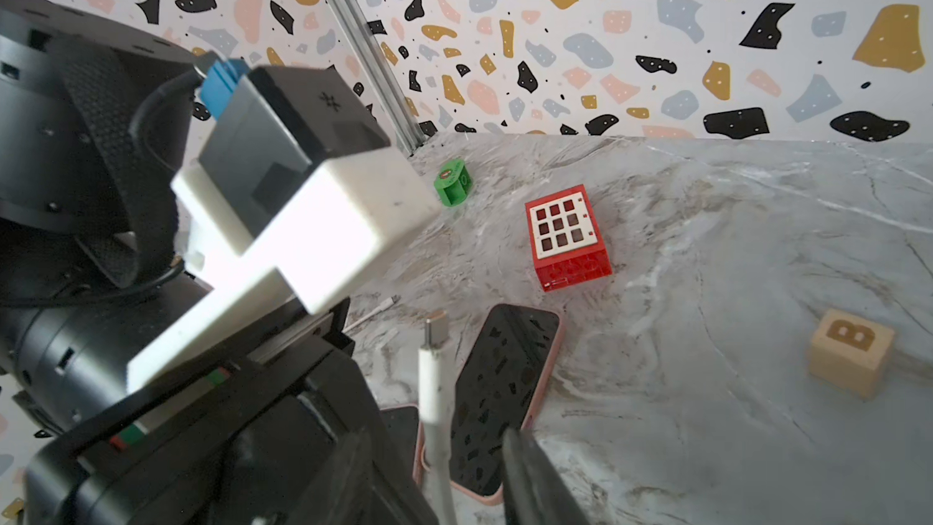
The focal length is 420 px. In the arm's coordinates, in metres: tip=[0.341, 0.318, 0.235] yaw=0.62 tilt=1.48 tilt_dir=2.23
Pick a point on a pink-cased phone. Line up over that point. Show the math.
Pink-cased phone: at (502, 399)
Going straight down, the gripper lands at: (441, 452)
Offset right in the image ≈ -0.039 m (measured parallel to the ground, though from here the point appears right of the landing spot)
Offset up in the image ≈ 0.152 m
Image right, in the arm's axes = (cos(yaw), sin(yaw)) = (cos(0.62), sin(0.62)) = (0.814, 0.581)
Image up, in the arm's axes = (-sin(yaw), cos(yaw)) = (-0.581, 0.814)
Move = offset right * image right + offset up * image up = -0.039 * (0.814, 0.581) + 0.152 * (-0.581, 0.814) = (-0.120, 0.101) m
New position = tip + move = (0.341, 0.318) + (-0.120, 0.101) = (0.221, 0.419) m
Distance to move = sqrt((-0.120)^2 + 0.101^2) = 0.157 m
Lined up before moving (within 0.02 m)? 0.157 >= 0.02, so no
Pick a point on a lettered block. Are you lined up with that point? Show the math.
Lettered block: at (853, 353)
Going straight down, the gripper lands at: (441, 452)
Offset right in the image ≈ 0.170 m
Offset up in the image ≈ 0.107 m
Image right, in the arm's axes = (cos(yaw), sin(yaw)) = (cos(0.62), sin(0.62)) = (0.814, 0.581)
Image up, in the arm's axes = (-sin(yaw), cos(yaw)) = (-0.581, 0.814)
Move = offset right * image right + offset up * image up = 0.170 * (0.814, 0.581) + 0.107 * (-0.581, 0.814) = (0.076, 0.186) m
New position = tip + move = (0.341, 0.318) + (0.076, 0.186) = (0.417, 0.504) m
Distance to move = sqrt(0.076^2 + 0.186^2) = 0.201 m
Lined up (within 0.02 m)? 0.201 >= 0.02, so no
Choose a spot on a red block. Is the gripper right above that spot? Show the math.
Red block: at (567, 238)
Going straight down, the gripper lands at: (441, 452)
Offset right in the image ≈ 0.050 m
Offset up in the image ≈ 0.265 m
Image right, in the arm's axes = (cos(yaw), sin(yaw)) = (cos(0.62), sin(0.62)) = (0.814, 0.581)
Image up, in the arm's axes = (-sin(yaw), cos(yaw)) = (-0.581, 0.814)
Move = offset right * image right + offset up * image up = 0.050 * (0.814, 0.581) + 0.265 * (-0.581, 0.814) = (-0.113, 0.245) m
New position = tip + move = (0.341, 0.318) + (-0.113, 0.245) = (0.228, 0.563) m
Distance to move = sqrt((-0.113)^2 + 0.245^2) = 0.270 m
Lined up (within 0.02 m)? 0.270 >= 0.02, so no
